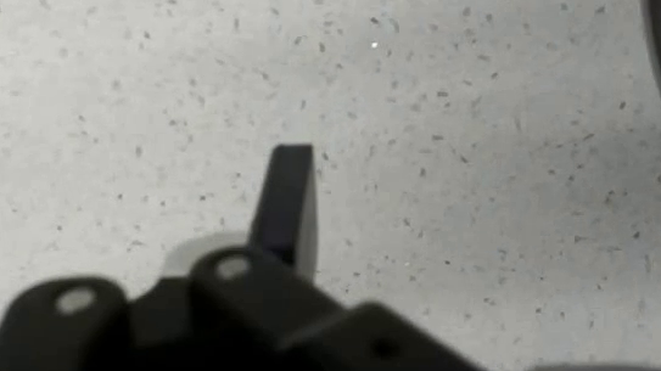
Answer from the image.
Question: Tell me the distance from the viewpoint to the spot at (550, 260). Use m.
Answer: The range from the camera to the spot at (550, 260) is 0.300 meters.

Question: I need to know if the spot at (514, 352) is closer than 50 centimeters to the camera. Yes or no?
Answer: Yes

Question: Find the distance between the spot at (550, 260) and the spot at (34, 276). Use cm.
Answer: The real-world distance between the spot at (550, 260) and the spot at (34, 276) is approximately 18.3 centimeters.

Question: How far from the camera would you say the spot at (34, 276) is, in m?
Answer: From the viewpoint of this photo, the spot at (34, 276) is 0.335 meters away.

